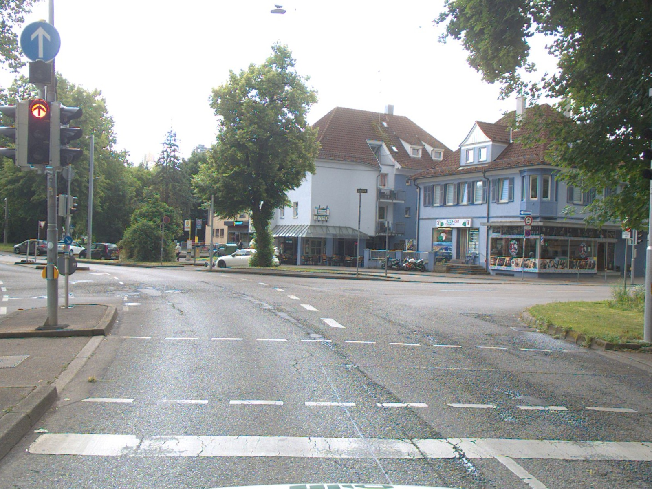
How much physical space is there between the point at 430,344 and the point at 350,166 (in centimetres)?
4841

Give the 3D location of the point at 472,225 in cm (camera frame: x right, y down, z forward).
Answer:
(1093, -132, 4950)

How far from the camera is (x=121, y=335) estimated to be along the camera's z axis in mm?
10493

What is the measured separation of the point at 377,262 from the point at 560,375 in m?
43.7

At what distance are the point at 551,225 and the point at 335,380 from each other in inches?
1546

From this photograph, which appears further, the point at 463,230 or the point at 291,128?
the point at 463,230

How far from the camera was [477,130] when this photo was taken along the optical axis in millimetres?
49789

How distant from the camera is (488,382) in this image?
7.61 metres

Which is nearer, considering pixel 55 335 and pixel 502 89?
pixel 55 335

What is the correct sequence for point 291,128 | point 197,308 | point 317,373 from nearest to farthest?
point 317,373, point 197,308, point 291,128

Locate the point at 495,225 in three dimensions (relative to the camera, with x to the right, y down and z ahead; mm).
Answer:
(12141, -1272, 47456)

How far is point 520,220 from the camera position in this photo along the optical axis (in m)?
42.0

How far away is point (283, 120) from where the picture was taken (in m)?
36.9

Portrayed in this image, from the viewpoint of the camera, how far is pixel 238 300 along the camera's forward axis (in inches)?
677

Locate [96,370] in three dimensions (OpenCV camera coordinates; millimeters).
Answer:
(-2620, 1372, 7445)

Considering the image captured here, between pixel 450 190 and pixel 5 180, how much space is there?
47402mm

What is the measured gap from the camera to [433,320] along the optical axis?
1422cm

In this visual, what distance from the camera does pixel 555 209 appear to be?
44290 mm

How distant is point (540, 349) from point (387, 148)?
172ft

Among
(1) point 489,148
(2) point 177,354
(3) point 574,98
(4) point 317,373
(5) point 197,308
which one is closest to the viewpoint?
(4) point 317,373

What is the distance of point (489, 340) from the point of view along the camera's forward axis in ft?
37.3

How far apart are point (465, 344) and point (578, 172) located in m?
6.89

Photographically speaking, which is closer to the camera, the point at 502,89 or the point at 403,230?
the point at 502,89
